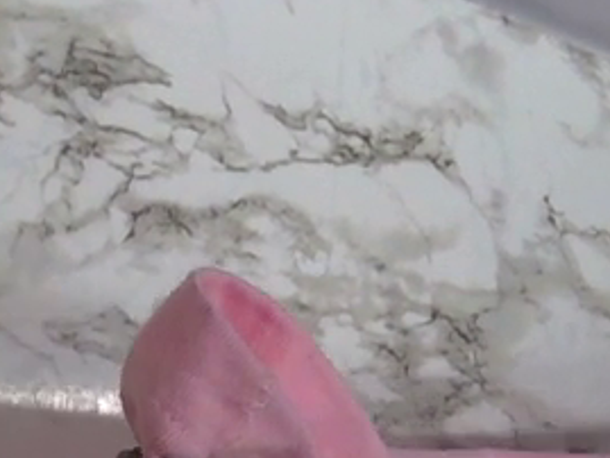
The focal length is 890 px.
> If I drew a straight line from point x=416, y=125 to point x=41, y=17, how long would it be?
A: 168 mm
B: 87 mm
A
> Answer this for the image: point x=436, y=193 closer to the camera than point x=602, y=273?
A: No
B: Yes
B
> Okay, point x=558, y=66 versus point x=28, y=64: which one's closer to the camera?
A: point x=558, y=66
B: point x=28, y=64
B
